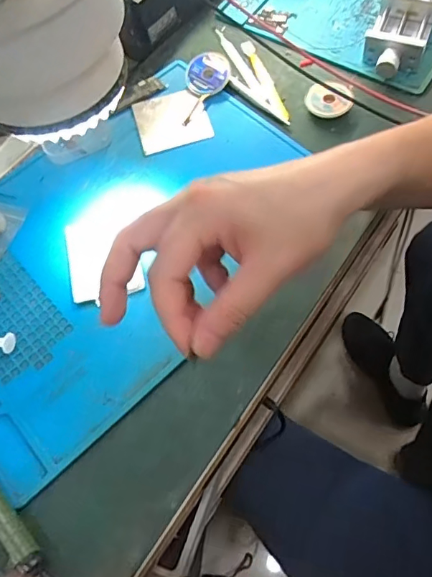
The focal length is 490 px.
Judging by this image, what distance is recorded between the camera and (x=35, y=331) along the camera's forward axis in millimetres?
395

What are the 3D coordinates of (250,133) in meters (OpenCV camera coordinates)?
(0.033, -0.146, 0.448)

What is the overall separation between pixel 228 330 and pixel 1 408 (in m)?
0.207

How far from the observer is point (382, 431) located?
3.340 feet

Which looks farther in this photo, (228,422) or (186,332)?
(228,422)

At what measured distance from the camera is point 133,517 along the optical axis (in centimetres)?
33.1

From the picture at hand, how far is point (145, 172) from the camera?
1.455ft

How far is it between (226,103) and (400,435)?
82.2 centimetres

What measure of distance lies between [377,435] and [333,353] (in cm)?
19.0

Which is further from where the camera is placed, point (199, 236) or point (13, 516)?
point (13, 516)

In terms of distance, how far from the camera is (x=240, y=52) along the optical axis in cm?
50.0

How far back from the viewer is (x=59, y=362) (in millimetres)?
383

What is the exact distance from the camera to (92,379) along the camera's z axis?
37.3 centimetres

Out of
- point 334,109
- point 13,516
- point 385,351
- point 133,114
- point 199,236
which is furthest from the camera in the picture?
point 385,351

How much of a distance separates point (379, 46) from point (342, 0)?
4.17 inches

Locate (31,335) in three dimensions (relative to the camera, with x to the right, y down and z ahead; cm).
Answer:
(-14.2, 3.6, 39.4)

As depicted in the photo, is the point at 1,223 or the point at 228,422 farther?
the point at 1,223

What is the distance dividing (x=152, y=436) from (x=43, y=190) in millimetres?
246

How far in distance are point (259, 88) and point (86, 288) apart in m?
0.258

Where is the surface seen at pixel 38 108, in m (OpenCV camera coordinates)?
(-0.088, -0.090, 0.244)

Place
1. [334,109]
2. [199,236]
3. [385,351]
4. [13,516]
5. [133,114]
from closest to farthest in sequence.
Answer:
[199,236] → [13,516] → [334,109] → [133,114] → [385,351]

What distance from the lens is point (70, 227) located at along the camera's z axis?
42.1 centimetres

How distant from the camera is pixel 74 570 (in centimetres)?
32.5
